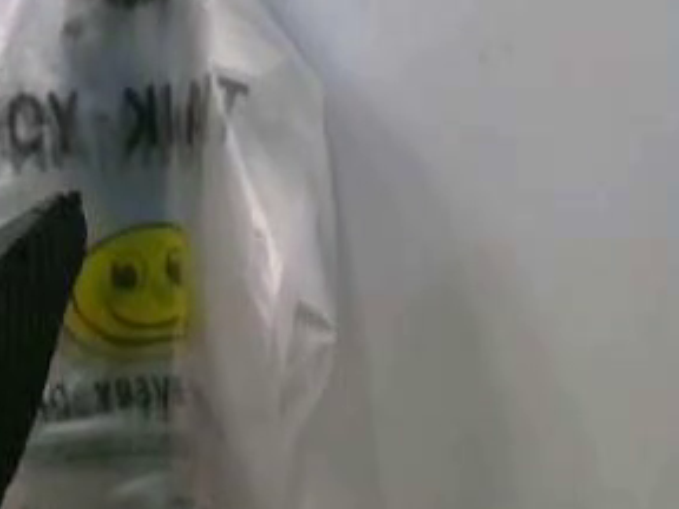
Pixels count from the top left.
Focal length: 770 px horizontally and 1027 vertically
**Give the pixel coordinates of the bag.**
(x=128, y=319)

